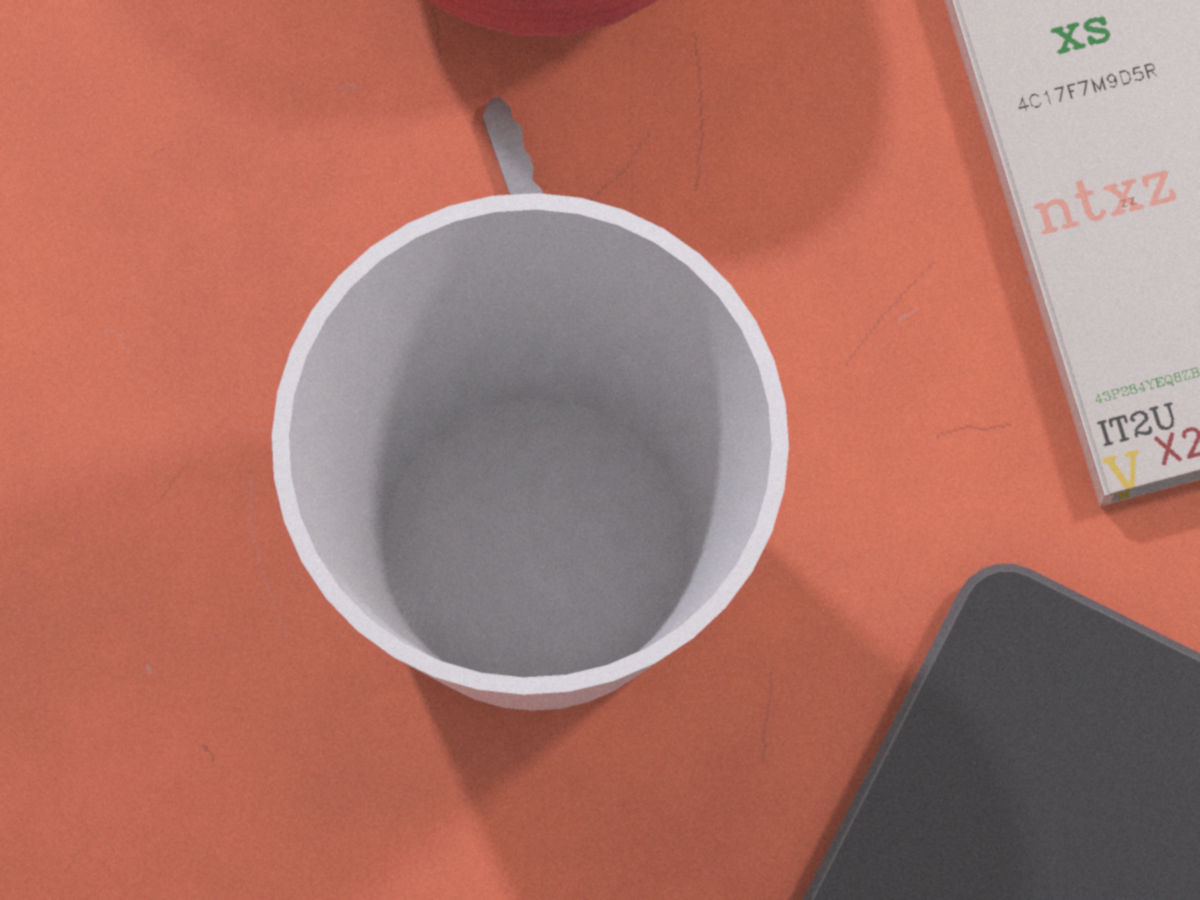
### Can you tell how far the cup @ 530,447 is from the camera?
92.9 cm

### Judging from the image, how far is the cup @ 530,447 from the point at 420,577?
3.3 cm

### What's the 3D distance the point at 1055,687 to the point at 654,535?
8.2 cm

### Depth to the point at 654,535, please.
92.5 cm

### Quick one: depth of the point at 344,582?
85.4 cm

